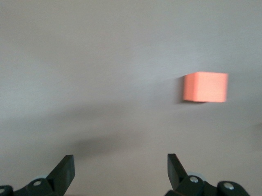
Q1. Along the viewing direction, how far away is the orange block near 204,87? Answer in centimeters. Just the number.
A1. 31.8

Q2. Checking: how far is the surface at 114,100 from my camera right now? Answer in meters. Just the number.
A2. 0.369

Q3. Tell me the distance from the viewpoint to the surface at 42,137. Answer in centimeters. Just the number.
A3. 36.5

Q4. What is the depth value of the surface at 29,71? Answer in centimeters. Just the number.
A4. 35.7

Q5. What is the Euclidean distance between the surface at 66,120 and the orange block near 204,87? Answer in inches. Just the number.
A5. 12.2

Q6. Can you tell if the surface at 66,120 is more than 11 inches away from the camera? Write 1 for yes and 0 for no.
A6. 1

